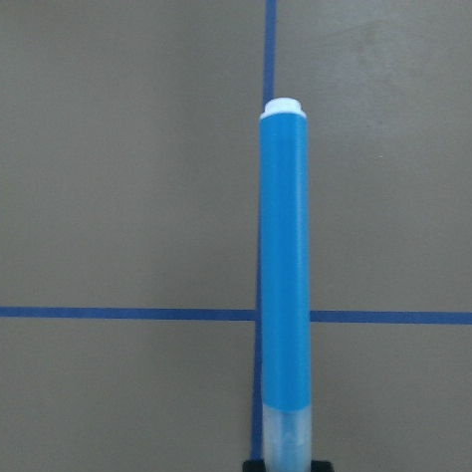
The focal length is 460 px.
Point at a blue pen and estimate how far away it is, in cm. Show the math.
Location: (283, 119)
Endpoints: (262, 288), (307, 287)
Size in the image = √((307 − 262)² + (288 − 287)²) = 45 px
Real size ≈ 1.4 cm
Distance from the camera = focal length × real size ÷ size in the image = 460 × 1.4 ÷ 45 = 14.3 cm
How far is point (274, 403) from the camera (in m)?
0.141
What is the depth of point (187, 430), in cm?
40.5
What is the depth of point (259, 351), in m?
0.402
